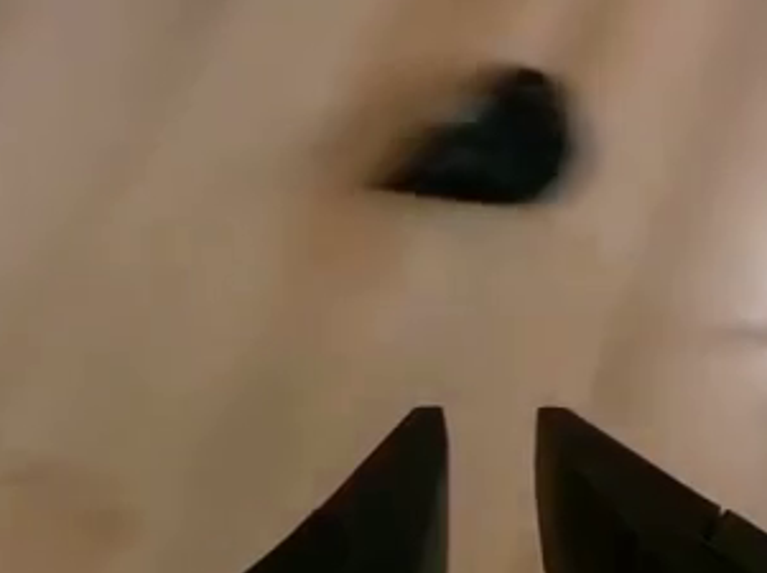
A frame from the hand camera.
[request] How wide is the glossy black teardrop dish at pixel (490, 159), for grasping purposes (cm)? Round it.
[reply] 4 centimetres
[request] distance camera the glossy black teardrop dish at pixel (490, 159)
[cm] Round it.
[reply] 28 centimetres
